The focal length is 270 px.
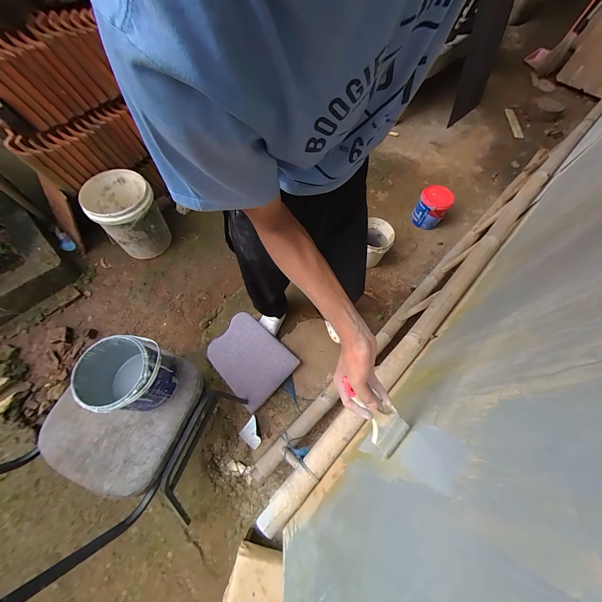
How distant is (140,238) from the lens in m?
1.37

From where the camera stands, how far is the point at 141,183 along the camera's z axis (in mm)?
1400

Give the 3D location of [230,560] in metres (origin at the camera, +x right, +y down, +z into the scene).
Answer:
(-0.255, 0.934, 0.962)

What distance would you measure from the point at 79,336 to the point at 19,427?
41.4 cm

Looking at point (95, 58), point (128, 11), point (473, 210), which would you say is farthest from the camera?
point (473, 210)

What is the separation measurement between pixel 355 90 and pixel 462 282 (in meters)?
0.88

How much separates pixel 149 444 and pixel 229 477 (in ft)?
1.59

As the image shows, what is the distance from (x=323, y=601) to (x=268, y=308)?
2.944 ft

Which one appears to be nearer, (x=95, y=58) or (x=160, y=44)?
(x=160, y=44)

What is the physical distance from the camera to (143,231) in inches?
53.49

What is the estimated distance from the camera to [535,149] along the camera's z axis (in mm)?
2020

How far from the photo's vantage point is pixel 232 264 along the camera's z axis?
1563 mm

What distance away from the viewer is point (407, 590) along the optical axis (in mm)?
237

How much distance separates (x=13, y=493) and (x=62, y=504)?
0.18 meters

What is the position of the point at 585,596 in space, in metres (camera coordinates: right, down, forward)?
(0.151, 0.157, 0.142)

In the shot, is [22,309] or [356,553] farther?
[22,309]

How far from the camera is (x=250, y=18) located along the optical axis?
17.3 centimetres

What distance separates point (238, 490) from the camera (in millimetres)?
1072

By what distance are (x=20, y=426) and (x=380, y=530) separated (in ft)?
4.91

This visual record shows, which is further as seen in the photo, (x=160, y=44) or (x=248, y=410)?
(x=248, y=410)

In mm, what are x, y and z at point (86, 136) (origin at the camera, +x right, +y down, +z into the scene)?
(-978, -750, 1219)

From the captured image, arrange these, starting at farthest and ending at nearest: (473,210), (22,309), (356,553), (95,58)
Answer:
1. (473,210)
2. (22,309)
3. (95,58)
4. (356,553)

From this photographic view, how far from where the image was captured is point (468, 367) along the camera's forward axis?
48.8 centimetres
